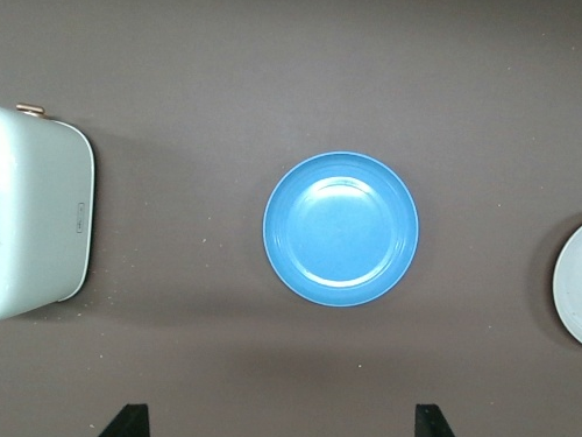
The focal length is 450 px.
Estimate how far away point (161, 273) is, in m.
0.606
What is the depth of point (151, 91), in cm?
58.6
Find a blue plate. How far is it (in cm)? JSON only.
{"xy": [340, 227], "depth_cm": 59.4}
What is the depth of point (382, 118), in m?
0.591
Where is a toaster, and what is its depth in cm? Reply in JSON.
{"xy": [40, 220], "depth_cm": 47.4}
